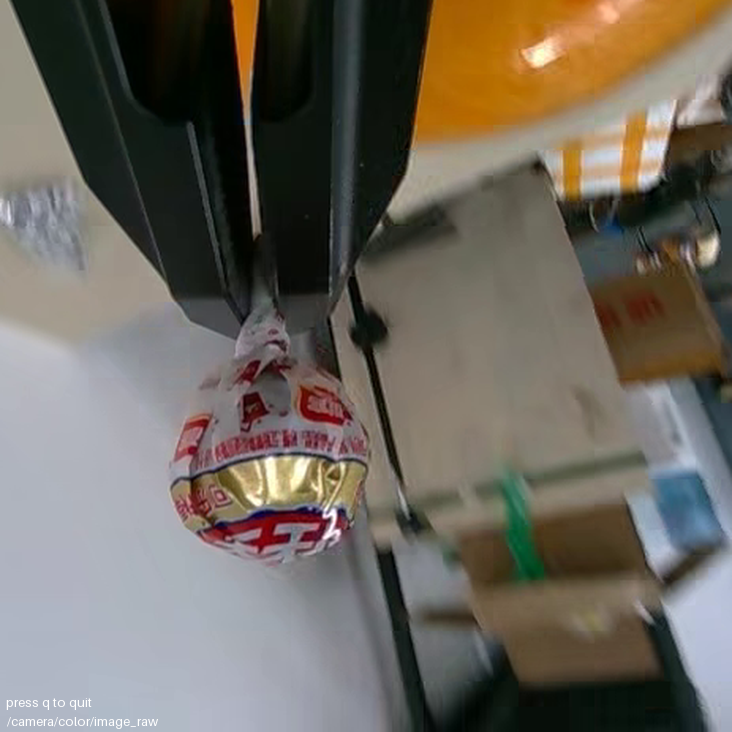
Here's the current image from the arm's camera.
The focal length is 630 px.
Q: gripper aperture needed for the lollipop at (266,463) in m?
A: 0.026 meters
